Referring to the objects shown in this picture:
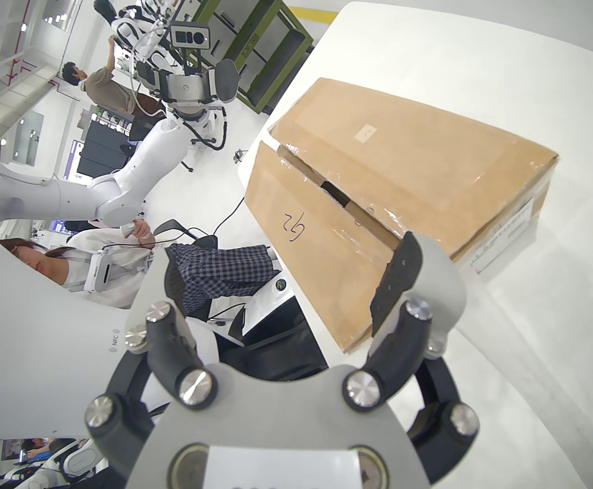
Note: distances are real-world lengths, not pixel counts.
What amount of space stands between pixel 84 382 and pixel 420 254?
1.469ft

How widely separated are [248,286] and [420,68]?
0.86 meters

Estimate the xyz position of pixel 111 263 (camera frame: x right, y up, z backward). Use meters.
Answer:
(-0.751, -0.114, -0.901)

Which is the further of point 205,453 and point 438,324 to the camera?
point 438,324

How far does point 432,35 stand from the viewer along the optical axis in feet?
1.26

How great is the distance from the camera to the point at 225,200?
2.06 meters

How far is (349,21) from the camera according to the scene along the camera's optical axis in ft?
1.72

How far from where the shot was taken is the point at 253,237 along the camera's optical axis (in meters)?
1.65

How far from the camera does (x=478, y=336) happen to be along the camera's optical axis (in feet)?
0.88

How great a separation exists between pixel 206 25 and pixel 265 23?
4.612ft

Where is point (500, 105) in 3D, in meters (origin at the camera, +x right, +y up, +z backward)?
(0.306, 0.191, -0.292)

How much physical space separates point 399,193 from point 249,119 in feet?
7.52

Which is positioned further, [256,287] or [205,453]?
[256,287]

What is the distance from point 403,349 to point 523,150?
19.7 centimetres

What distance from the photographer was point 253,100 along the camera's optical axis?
1.81 meters

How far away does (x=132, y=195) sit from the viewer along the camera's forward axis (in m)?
0.54

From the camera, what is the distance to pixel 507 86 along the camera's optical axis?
0.29 meters

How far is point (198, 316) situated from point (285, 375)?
0.49m

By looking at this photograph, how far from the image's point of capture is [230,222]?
6.278 feet

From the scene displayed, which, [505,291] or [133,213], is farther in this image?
[133,213]

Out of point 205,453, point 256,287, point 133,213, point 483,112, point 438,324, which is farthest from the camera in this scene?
point 256,287

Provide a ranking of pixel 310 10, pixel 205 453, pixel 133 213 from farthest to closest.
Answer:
pixel 310 10 → pixel 133 213 → pixel 205 453

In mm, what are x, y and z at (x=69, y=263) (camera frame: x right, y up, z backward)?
(-857, -107, -809)
